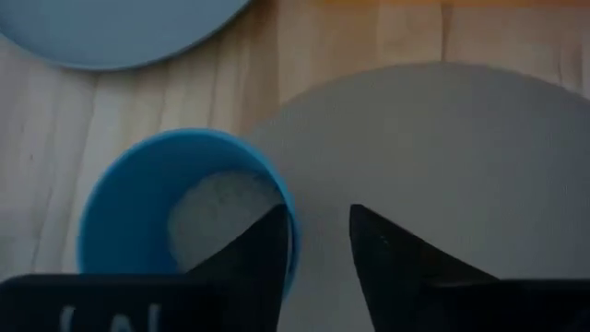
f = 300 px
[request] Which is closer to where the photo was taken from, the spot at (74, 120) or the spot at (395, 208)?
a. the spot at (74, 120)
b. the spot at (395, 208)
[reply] b
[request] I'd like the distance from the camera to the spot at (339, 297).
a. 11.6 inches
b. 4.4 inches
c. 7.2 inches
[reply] c
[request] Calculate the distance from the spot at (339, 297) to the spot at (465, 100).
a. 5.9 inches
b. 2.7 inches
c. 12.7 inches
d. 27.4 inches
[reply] a
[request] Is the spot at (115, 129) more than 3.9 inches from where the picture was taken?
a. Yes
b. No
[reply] a
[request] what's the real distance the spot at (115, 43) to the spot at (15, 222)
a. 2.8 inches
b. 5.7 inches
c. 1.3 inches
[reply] b
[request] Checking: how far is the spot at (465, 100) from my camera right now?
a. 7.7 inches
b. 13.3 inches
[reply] a
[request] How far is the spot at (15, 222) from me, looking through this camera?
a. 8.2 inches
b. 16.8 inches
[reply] a
